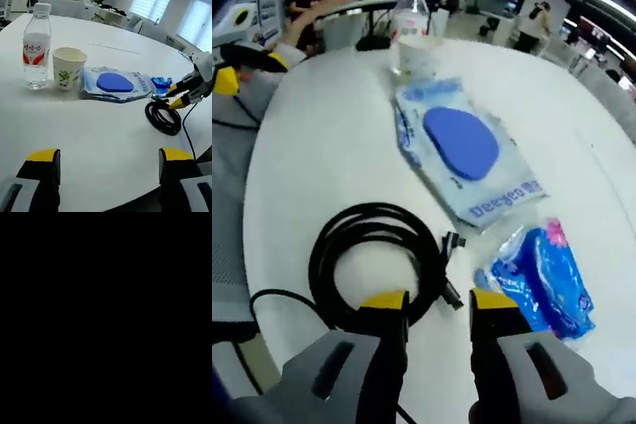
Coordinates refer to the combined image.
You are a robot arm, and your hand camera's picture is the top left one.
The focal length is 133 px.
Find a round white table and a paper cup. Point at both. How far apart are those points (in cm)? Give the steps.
Round white table: at (80, 125), depth ~ 23.0 cm
Paper cup: at (69, 67), depth ~ 24.0 cm
Offset in the image plane ~ 11.0 cm
Depth offset = 24.0 - 23.0 = 1.0 cm
Straight-line distance = sqrt(offset in the image plane**2 + depth offset**2) = sqrt(11.0**2 + 1.0**2) = 11.0 cm
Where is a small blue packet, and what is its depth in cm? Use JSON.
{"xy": [160, 83], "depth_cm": 42.8}
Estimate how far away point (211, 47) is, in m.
1.885
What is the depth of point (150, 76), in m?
0.504
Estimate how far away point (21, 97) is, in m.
0.224
